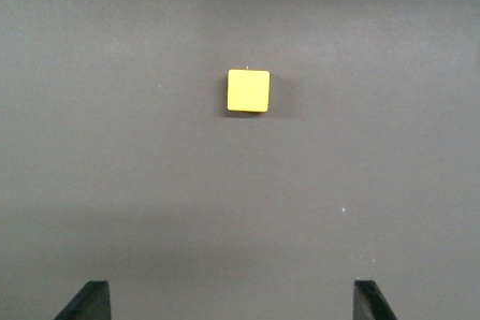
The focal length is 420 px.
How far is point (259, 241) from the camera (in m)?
0.59
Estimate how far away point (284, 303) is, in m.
0.60
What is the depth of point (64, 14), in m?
0.56
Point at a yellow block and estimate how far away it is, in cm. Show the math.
Pixel: (249, 85)
Opposite edges: (228, 89), (269, 91)
Apparent size = √((269 - 228)² + (91 - 89)²) = 41 px
True size ≈ 5.0 cm
Depth = focal length × true size / apparent size = 420 × 5.0 / 41 = 51.2 cm
